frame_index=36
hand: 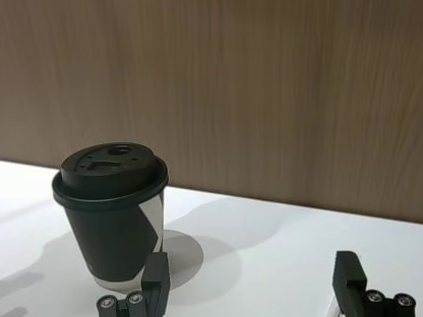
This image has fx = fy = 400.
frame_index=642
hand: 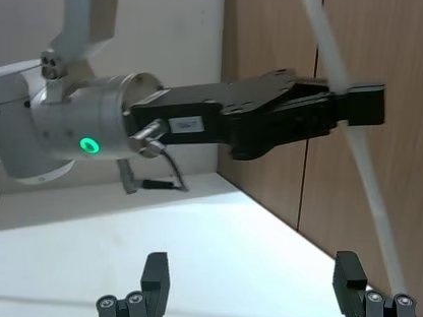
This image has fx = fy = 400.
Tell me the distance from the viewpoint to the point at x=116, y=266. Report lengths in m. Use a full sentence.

Along the camera's viewing axis, the point at x=116, y=266 is 0.564 m out.

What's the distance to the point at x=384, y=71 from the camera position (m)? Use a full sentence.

The depth of the point at x=384, y=71 is 0.502 m.

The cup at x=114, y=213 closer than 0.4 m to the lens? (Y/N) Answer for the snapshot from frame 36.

Y.

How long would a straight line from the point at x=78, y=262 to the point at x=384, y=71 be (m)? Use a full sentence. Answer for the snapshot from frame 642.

The point at x=384, y=71 lies at a distance from the point at x=78, y=262 of about 0.486 m.

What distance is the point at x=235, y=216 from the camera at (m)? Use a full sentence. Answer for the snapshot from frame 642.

The distance between the lens and the point at x=235, y=216 is 0.752 m.

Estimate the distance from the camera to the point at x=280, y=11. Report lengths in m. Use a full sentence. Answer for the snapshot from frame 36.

The picture puts the point at x=280, y=11 at a depth of 0.367 m.

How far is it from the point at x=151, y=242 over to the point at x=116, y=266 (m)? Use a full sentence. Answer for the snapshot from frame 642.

The point at x=151, y=242 and the point at x=116, y=266 sit about 0.085 m from each other.

